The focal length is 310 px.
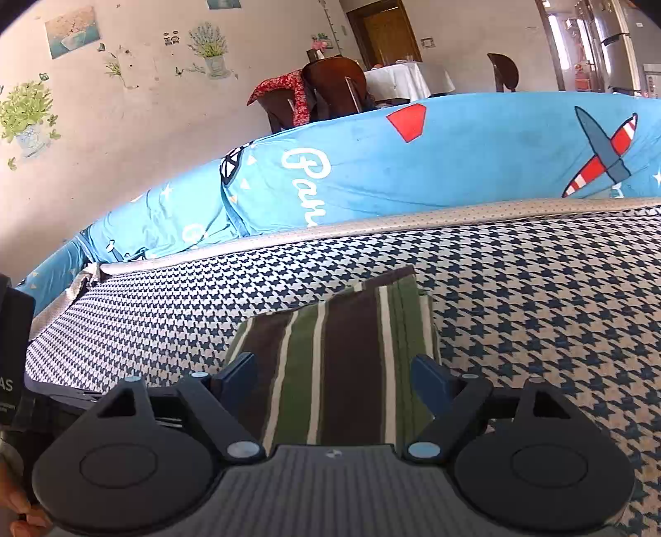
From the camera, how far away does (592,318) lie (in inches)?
7.53

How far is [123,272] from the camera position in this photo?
712mm

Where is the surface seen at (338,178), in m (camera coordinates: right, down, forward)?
(0.008, -0.168, 0.456)

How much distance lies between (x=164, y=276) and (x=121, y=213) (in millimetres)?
323

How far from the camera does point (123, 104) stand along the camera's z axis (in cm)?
112.4

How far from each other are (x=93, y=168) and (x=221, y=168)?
117.1 centimetres

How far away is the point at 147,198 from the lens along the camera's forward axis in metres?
0.639

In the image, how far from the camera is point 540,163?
334 mm

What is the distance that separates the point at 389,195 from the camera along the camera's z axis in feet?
1.435

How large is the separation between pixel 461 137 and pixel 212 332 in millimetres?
425

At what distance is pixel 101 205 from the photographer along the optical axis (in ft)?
3.814

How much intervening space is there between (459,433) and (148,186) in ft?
5.644

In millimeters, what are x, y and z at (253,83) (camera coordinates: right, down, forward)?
(-551, -1406, 1741)

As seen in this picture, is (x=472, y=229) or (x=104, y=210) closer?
(x=472, y=229)

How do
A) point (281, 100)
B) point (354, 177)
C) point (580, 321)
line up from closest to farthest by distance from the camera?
point (580, 321) < point (354, 177) < point (281, 100)

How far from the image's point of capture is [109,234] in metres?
0.744

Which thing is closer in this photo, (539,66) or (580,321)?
(580,321)

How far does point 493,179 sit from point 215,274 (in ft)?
1.495

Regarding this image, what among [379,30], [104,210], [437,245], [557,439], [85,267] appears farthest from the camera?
[379,30]

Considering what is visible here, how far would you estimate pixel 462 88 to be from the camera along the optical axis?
9.701 feet

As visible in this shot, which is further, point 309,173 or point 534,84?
point 534,84

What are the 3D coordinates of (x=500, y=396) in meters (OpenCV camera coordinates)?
(0.048, 0.031, 0.074)

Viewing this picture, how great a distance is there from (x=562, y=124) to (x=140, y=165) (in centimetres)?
170.8
